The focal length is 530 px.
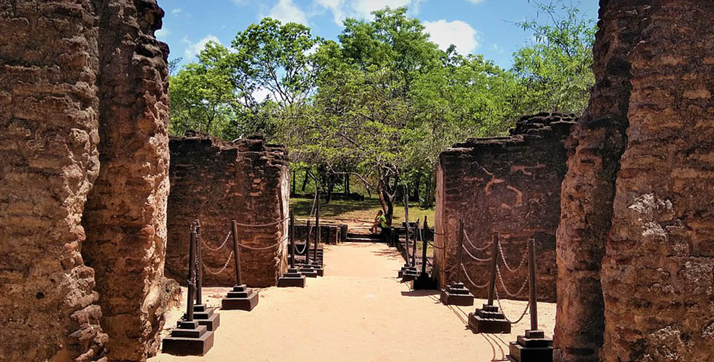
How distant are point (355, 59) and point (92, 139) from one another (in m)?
34.4

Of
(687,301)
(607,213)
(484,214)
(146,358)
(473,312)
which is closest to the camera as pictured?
(687,301)

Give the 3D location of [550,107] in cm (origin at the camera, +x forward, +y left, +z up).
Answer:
(2252, -826, 313)

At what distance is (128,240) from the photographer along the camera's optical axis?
5869 mm

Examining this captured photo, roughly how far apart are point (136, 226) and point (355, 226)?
2237 centimetres

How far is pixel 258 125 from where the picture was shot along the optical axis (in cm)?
3103

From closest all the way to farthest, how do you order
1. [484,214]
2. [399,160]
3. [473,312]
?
1. [473,312]
2. [484,214]
3. [399,160]

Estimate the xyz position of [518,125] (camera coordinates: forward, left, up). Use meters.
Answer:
(11.94, -3.65, 1.25)

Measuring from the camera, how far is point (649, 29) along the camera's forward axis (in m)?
4.80

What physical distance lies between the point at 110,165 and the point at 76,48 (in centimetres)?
140

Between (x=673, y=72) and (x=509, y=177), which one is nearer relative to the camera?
(x=673, y=72)

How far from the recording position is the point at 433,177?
110ft

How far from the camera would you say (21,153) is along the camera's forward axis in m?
4.60

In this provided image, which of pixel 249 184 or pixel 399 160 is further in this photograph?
pixel 399 160

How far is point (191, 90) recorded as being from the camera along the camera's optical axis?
32609 mm

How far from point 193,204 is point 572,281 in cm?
885

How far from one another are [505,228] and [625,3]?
6.56 metres

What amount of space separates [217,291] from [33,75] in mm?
7501

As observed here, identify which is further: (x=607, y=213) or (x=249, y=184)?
(x=249, y=184)

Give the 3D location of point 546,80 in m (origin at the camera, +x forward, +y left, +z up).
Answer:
(24.45, -8.75, 4.64)

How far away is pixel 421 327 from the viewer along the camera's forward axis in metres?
8.96

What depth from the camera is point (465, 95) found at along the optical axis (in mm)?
28740

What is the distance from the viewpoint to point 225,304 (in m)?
9.73
